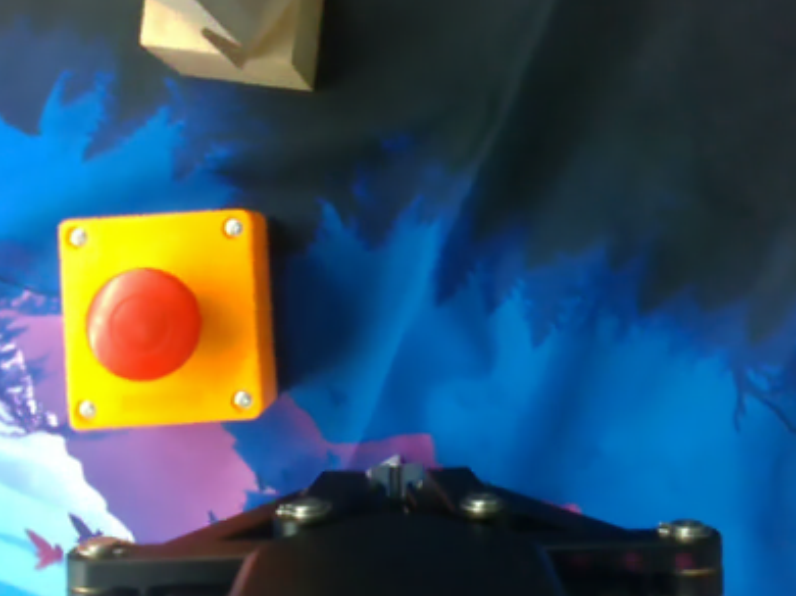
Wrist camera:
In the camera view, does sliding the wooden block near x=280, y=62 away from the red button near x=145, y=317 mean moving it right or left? Right.
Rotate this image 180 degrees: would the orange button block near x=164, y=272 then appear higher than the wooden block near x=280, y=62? Yes.
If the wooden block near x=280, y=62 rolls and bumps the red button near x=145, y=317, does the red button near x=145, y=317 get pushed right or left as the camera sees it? Left.
